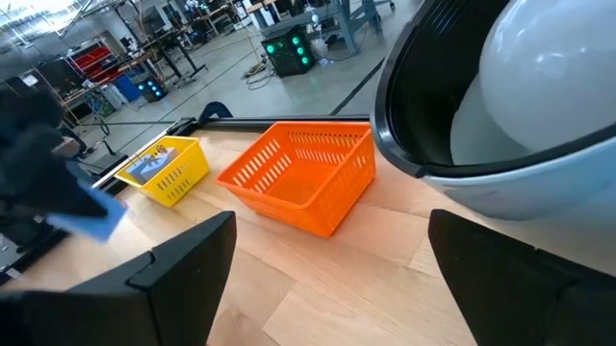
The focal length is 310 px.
Getting the TCP in line with the white round container seen at (520, 106) takes 5.5 centimeters right and 4.1 centimeters up.
